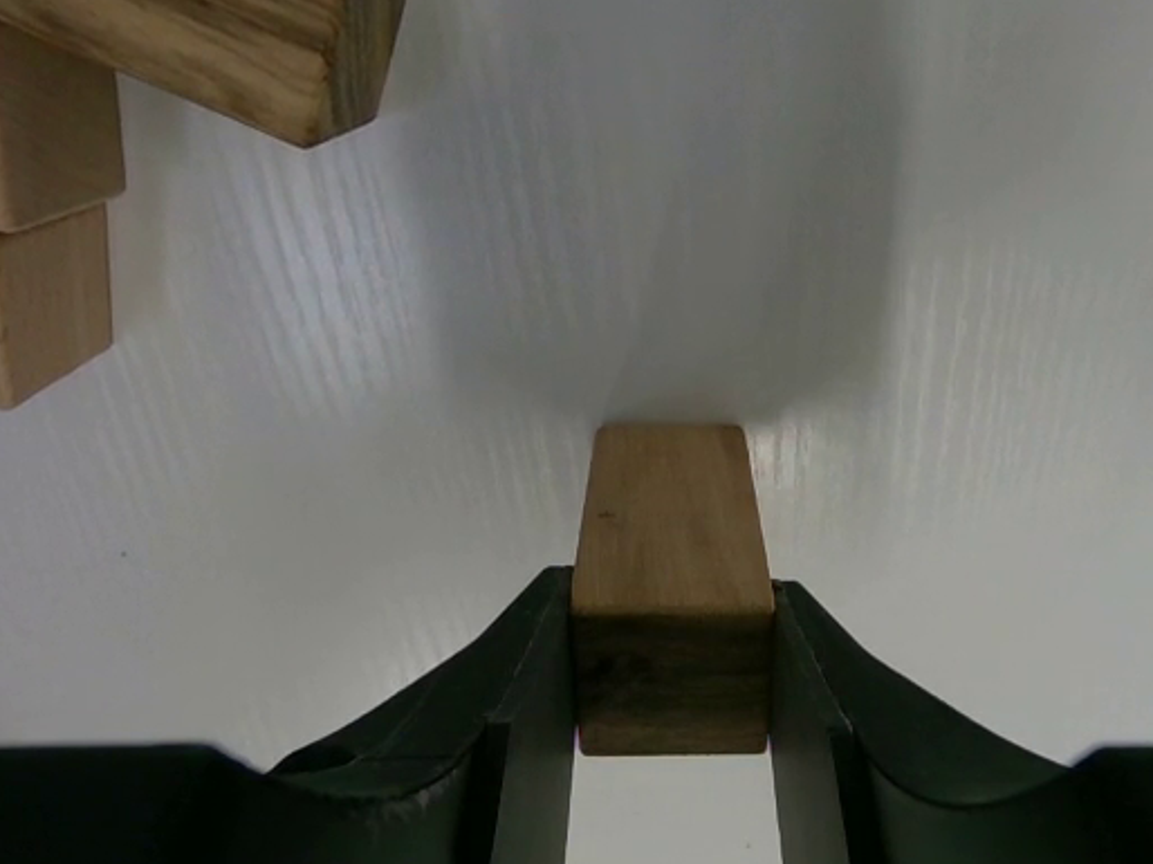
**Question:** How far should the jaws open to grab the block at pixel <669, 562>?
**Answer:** About 2.9 cm.

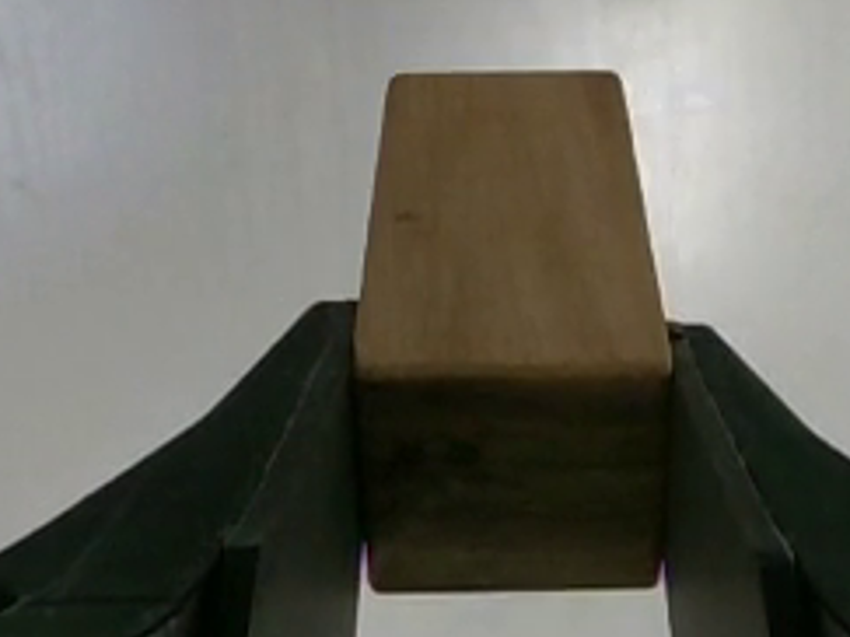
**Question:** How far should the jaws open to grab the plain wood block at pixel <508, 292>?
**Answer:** About 2.9 cm.

